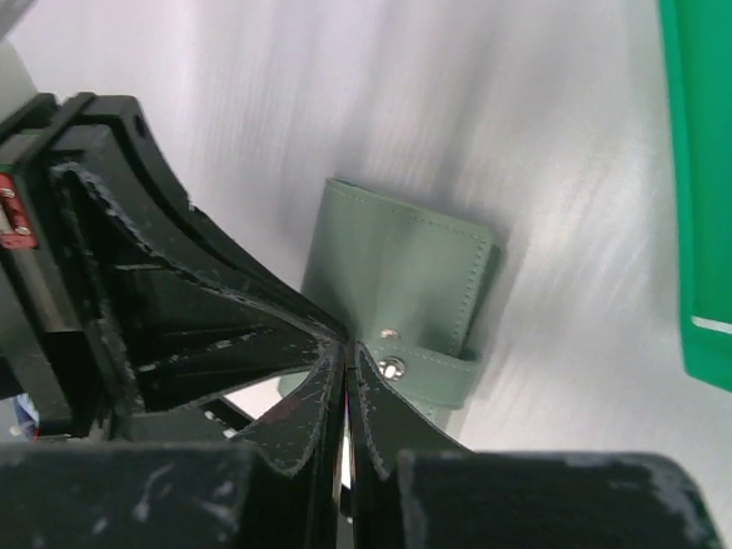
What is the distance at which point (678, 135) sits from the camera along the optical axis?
122mm

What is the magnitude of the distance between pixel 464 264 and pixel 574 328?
0.044 metres

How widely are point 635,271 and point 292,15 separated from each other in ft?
0.569

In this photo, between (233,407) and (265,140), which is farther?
(233,407)

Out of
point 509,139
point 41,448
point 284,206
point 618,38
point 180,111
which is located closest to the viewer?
point 41,448

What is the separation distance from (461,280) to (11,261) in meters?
0.134

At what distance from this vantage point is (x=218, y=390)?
181mm

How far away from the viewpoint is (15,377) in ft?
0.499

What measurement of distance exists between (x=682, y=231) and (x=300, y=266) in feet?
0.508

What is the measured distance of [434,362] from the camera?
182mm

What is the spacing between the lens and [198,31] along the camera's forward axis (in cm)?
24.7

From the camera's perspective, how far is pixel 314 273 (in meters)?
0.207

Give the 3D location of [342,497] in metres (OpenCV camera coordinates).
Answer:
(-0.005, 0.047, 0.103)

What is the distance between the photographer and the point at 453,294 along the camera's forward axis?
0.176m

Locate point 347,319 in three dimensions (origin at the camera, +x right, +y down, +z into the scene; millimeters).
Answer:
(-8, 19, 202)

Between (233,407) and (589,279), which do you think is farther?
(233,407)

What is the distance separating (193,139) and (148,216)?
0.133 metres

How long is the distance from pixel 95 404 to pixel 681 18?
200 millimetres

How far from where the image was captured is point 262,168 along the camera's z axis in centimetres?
23.6

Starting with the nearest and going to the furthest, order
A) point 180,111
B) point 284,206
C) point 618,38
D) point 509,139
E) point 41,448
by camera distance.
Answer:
point 41,448, point 618,38, point 509,139, point 284,206, point 180,111

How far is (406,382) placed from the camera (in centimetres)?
18.9

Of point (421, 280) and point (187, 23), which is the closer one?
point (421, 280)

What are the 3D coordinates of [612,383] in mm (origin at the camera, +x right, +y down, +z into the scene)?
(84, 37, 167)
